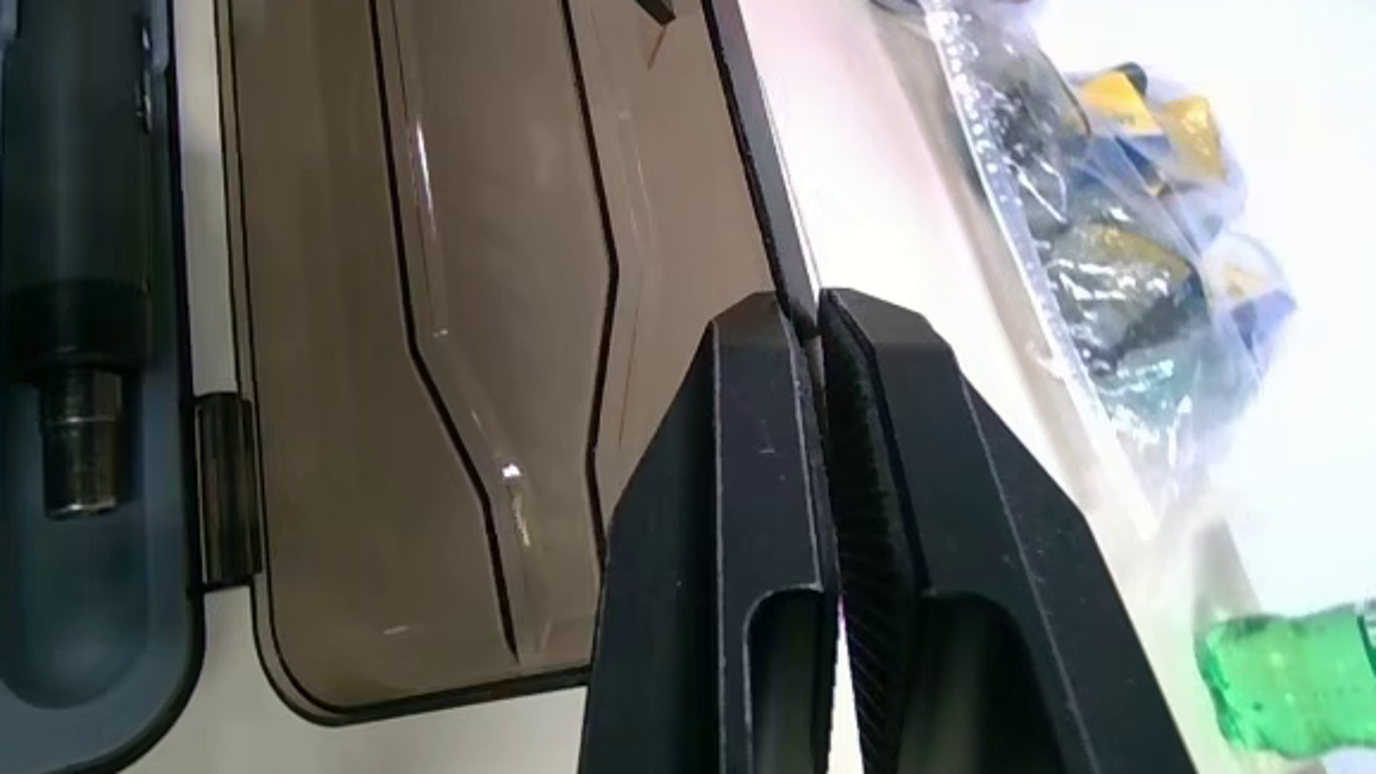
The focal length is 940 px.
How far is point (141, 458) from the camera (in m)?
0.140
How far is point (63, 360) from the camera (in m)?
0.133
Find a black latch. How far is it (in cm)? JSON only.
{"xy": [224, 420], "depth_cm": 14.5}
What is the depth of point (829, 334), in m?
0.086
